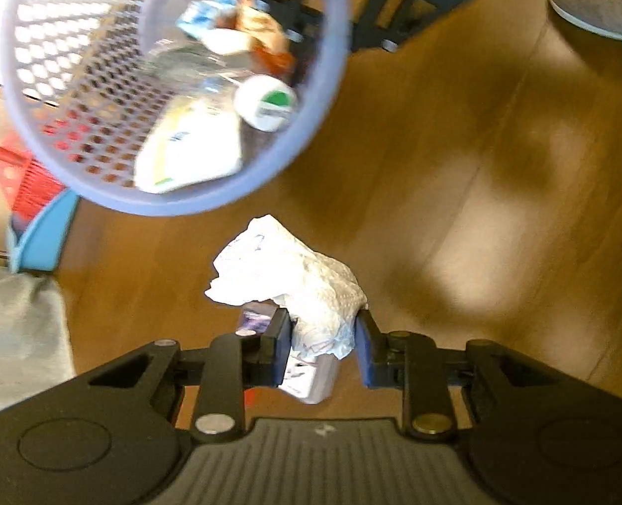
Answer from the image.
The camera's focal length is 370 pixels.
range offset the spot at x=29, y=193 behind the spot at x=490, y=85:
32.3 centimetres.
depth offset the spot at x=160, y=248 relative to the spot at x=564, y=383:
32.4 centimetres.
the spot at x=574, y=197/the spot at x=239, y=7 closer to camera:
The spot at x=574, y=197.
